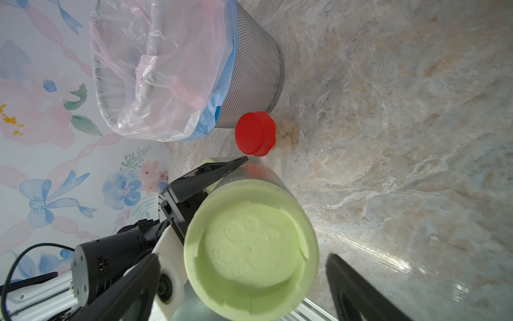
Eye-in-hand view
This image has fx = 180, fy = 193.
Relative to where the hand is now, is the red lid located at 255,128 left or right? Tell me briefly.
Confirmed: right.
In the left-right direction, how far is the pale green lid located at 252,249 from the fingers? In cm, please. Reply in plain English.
Roughly 0.3 centimeters right for the pale green lid located at 252,249.
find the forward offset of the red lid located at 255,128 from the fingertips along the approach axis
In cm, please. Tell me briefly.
Approx. 22.0 centimeters.
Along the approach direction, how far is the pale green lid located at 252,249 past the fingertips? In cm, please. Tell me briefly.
0.9 centimeters or so.
